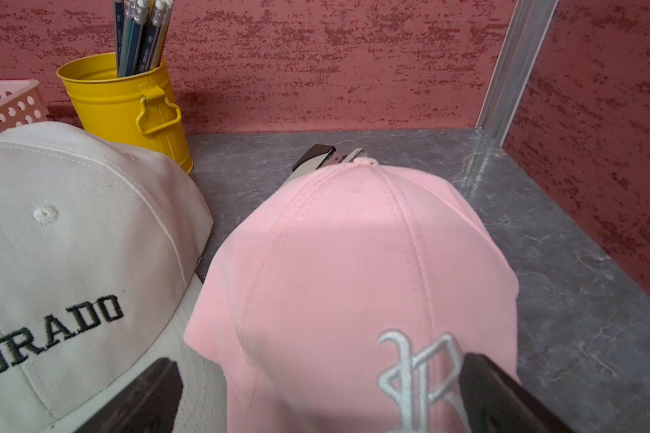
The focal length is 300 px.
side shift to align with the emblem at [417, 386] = right 36 mm
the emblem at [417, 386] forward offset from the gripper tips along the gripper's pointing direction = 8 mm
